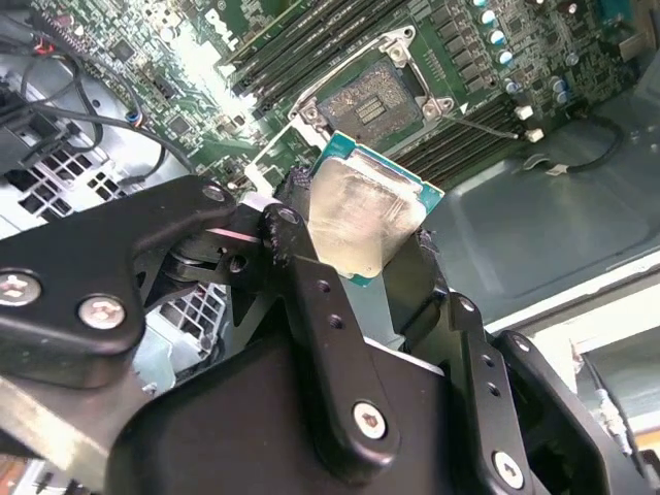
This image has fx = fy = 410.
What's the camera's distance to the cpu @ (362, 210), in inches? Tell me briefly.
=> The distance from the camera to the cpu @ (362, 210) is 5.7 in.
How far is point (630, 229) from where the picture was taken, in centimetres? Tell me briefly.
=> From the lens, point (630, 229) is about 21.0 cm away.
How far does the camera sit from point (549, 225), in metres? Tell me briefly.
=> The camera sees point (549, 225) at a depth of 0.247 m.
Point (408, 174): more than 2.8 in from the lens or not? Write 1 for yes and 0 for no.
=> 1
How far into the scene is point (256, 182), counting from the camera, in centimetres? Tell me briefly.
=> In camera coordinates, point (256, 182) has a depth of 27.7 cm.
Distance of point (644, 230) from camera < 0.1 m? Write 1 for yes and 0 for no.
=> 0
